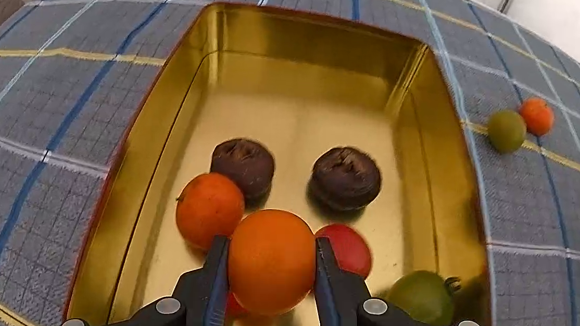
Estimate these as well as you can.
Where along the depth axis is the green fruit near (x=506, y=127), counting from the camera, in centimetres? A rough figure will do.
I'd estimate 21 centimetres.
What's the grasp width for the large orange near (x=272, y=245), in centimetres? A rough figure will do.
That'd be about 3 centimetres.
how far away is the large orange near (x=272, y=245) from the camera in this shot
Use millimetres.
Depth: 102 millimetres.
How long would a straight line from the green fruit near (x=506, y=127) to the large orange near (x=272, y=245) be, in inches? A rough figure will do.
Around 9 inches.
